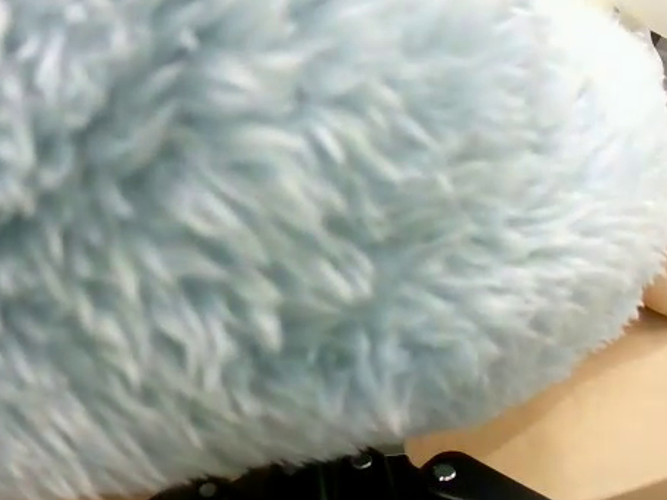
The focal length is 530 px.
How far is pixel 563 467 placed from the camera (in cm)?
15.6

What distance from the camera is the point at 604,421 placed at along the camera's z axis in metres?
0.171

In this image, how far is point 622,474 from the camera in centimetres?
15.3

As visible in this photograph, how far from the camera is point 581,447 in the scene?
0.531 ft

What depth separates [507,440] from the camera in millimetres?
164

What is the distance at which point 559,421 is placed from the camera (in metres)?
0.170

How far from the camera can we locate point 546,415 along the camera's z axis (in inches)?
6.78
